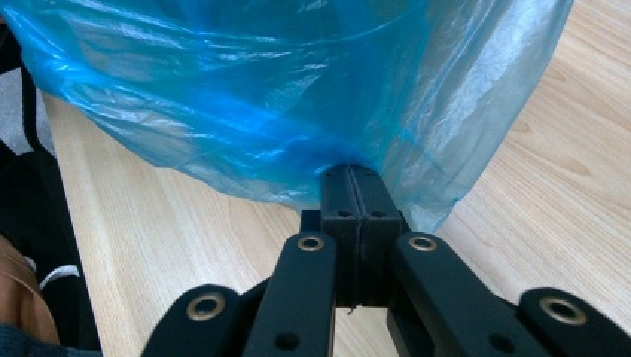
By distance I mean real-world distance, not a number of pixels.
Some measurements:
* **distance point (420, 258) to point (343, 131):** 7cm
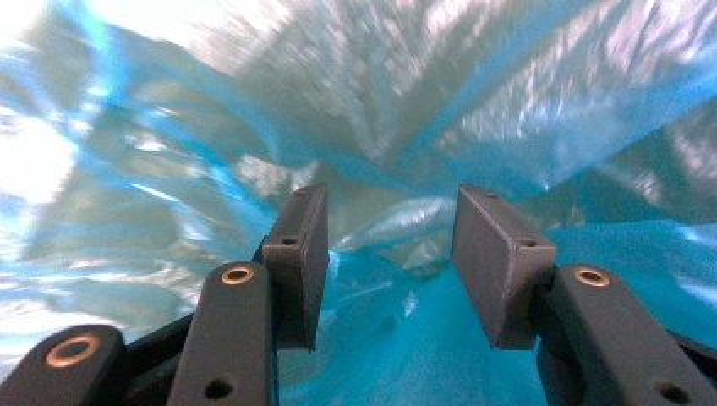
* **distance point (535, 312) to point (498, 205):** 3cm
